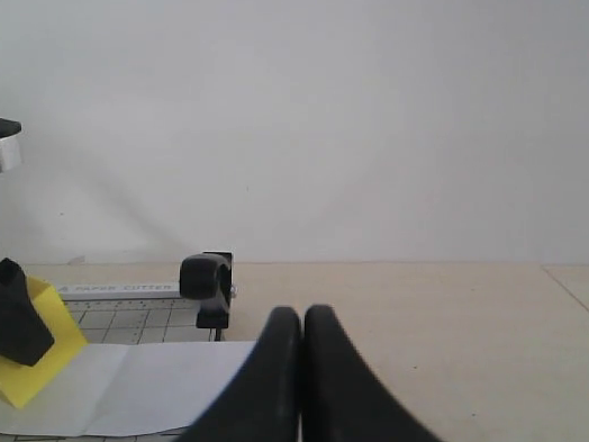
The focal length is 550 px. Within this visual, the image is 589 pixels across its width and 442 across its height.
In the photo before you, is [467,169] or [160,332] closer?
[160,332]

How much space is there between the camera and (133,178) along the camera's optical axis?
0.67 m

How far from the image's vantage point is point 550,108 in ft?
2.09

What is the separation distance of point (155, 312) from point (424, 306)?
0.957 ft

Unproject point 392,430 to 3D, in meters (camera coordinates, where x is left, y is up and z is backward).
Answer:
(-0.013, -0.027, -0.074)

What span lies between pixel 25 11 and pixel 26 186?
0.660ft

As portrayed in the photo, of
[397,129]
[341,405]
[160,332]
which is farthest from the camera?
[397,129]

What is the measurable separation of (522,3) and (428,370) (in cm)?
39.5

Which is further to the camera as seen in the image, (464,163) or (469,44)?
(464,163)

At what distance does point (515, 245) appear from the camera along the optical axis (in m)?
0.72

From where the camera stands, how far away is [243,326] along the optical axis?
0.58 metres

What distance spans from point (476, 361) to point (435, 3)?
0.37 m

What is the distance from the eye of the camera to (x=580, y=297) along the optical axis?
0.65m

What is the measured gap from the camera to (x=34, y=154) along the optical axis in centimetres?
65.2

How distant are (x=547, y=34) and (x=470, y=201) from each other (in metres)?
0.21

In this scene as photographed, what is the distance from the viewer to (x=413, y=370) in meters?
0.52

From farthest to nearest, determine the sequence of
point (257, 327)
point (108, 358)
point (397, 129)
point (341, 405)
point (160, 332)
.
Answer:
point (397, 129)
point (257, 327)
point (160, 332)
point (108, 358)
point (341, 405)

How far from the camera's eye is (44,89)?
2.031ft

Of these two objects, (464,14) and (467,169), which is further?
(467,169)

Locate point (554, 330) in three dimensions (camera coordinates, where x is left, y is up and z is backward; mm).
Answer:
(-272, -113, -588)

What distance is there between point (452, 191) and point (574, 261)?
7.79 inches

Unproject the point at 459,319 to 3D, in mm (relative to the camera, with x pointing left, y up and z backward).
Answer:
(-177, -106, -604)

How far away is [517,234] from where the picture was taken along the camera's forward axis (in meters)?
0.71
